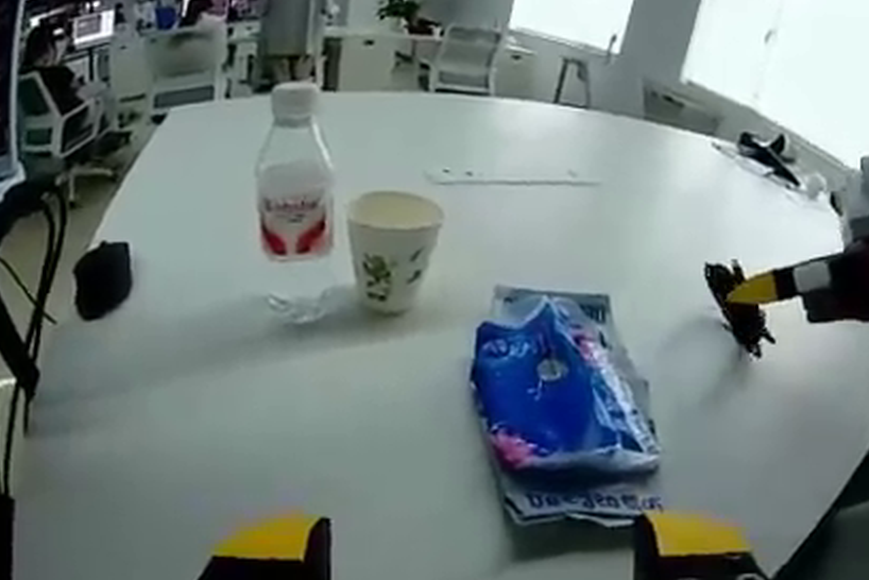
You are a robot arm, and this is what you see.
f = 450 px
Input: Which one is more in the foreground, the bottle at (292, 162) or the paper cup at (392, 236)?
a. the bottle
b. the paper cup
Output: a.
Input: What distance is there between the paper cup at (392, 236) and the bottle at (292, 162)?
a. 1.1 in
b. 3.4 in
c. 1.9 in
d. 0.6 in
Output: b.
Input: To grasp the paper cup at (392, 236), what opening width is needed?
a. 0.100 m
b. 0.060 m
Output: b.
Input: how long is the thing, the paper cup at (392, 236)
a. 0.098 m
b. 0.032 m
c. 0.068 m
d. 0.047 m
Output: a.
